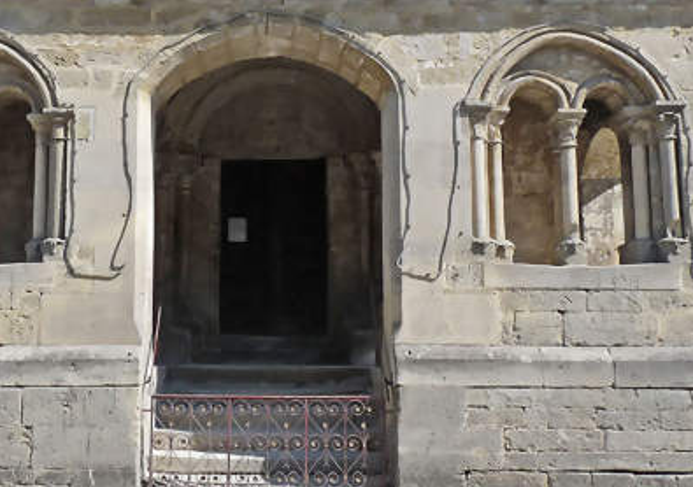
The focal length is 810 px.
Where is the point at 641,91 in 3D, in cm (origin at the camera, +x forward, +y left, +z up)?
(759, -267, 139)

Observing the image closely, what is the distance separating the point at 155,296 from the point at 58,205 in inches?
96.8

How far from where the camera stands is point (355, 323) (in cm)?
982

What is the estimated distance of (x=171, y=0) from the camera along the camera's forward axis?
23.7 ft

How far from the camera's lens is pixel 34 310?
6836mm

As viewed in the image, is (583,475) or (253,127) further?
(253,127)

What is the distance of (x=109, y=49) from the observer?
281 inches

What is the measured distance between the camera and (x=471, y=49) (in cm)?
738

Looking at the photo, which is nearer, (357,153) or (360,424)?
(360,424)

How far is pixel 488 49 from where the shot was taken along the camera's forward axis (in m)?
7.39

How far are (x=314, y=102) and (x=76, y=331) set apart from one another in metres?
4.66

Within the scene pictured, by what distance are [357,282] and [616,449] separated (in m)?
3.85

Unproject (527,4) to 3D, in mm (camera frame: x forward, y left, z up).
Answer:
(7452, -1632, 2179)

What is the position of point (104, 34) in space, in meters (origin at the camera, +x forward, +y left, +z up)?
(7.14, 2.20, 1.91)

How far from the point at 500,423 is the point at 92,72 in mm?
4709

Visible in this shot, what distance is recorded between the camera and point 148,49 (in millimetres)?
7158

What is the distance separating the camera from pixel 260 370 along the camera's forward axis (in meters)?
8.74

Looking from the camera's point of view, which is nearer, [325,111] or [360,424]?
[360,424]

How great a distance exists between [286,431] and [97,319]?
2.05m

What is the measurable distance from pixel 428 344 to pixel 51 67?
417 centimetres

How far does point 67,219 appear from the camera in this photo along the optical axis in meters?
6.97
